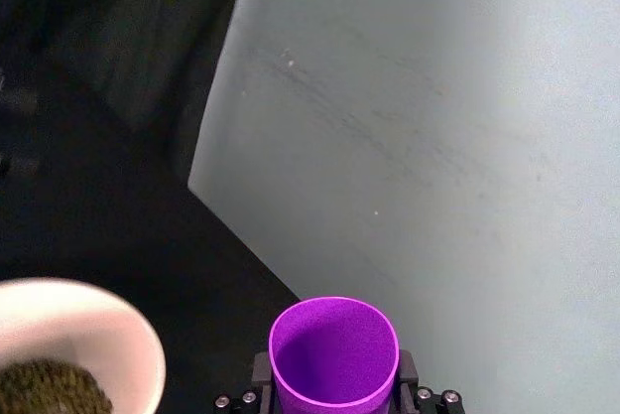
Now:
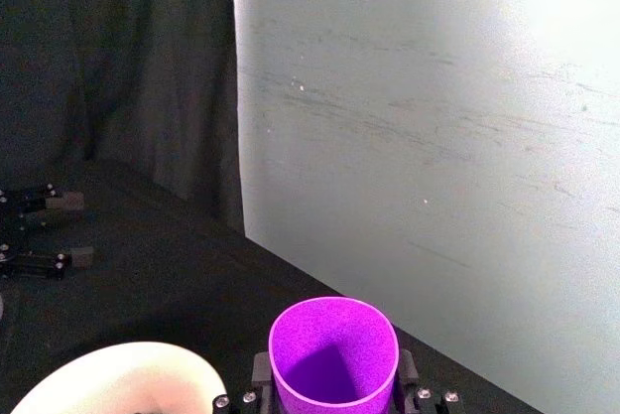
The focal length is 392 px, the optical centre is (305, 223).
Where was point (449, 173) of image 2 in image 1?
[406, 194]
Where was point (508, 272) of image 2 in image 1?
[427, 299]
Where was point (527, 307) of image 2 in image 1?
[433, 333]
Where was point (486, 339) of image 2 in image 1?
hidden
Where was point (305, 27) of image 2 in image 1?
[314, 4]
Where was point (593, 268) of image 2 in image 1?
[499, 315]
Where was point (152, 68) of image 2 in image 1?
out of view
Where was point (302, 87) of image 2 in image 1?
[291, 62]
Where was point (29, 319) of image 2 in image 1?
out of view
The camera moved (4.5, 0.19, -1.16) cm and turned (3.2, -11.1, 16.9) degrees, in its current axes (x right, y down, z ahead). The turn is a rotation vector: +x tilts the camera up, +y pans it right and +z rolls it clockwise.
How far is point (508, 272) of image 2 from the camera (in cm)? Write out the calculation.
Same point in image 1: (427, 299)
Lens distortion: small
With the camera's turn undone = (427, 299) rotated by (-3.2, 11.1, -16.9) degrees = (540, 275)
Parallax in x = 540 - 508 = 32 px
Pixels from centre = 540 - 305 = 235 px
Depth = (focal length · move right - pixels from centre · move ahead) / parallax = (392 · 4.5 - 235 · (-1.16)) / 32 = (1764 - (-272.6)) / 32 = 2036.6 / 32 = 63.6 cm
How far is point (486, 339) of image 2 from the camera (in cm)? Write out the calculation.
Same point in image 1: hidden, so can't triangulate
Estimated depth ≈ 70.3 cm
